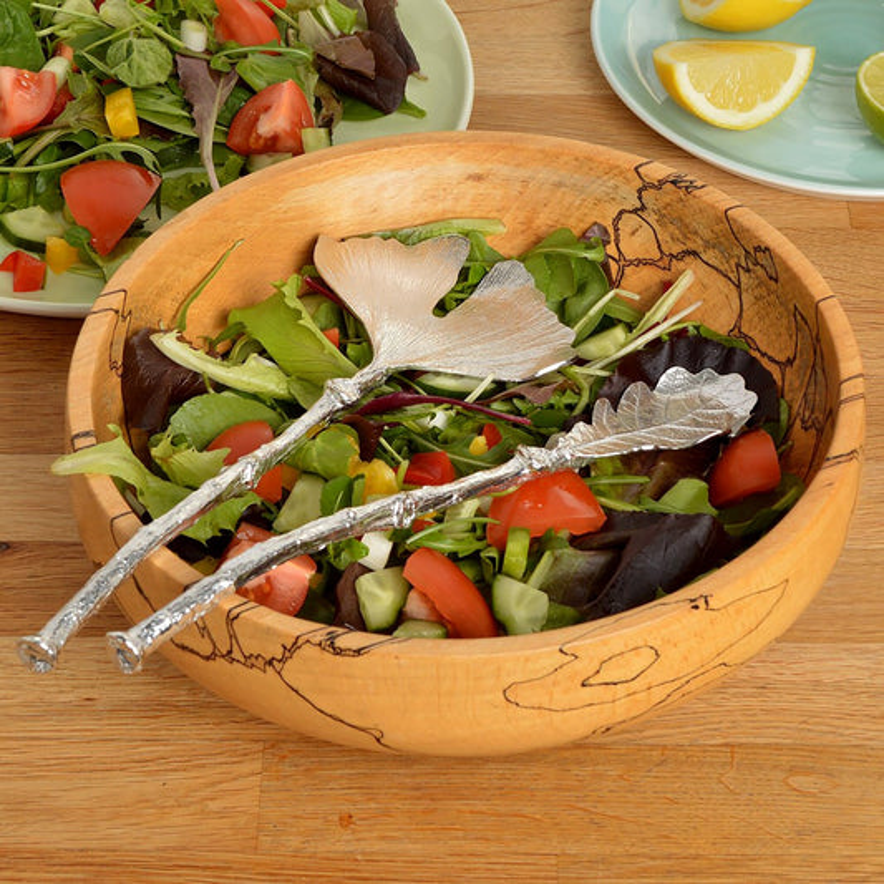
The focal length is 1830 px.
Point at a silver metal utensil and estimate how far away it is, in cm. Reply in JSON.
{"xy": [576, 448], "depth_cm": 63.7}
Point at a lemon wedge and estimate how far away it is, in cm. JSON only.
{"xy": [733, 78], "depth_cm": 90.6}
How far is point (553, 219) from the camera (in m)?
0.736
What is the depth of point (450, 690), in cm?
55.2
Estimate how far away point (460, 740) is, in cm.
57.2
